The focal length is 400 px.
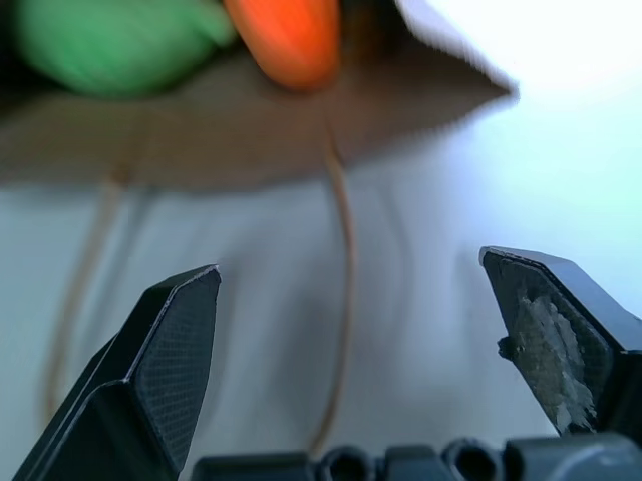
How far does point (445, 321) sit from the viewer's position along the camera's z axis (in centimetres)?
11.1

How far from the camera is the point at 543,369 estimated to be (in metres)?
0.076

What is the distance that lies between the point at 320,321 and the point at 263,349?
0.018 metres

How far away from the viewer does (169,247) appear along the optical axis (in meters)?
0.125

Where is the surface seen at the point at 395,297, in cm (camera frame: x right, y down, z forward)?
(2.3, 1.6, 11.4)

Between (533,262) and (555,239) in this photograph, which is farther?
(555,239)

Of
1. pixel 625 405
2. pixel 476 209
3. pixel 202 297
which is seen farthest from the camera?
pixel 476 209

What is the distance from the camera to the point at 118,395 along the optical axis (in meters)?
0.060

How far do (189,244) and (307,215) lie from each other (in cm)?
3.9

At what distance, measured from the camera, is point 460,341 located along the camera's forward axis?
108mm

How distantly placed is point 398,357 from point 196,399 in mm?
54

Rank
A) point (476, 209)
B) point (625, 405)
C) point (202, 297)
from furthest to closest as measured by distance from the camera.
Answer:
point (476, 209), point (202, 297), point (625, 405)

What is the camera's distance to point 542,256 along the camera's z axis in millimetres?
82

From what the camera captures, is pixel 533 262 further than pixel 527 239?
No

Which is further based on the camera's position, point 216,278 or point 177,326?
point 216,278

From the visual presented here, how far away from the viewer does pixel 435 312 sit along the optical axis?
112 millimetres

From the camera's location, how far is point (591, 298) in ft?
0.219

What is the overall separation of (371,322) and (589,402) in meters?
0.056

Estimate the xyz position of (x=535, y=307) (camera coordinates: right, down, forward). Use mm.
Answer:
(43, 13, 78)

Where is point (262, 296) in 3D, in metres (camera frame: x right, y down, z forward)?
(-0.016, 0.016, 0.116)

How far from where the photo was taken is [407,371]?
0.105m

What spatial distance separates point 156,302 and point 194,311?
11 mm
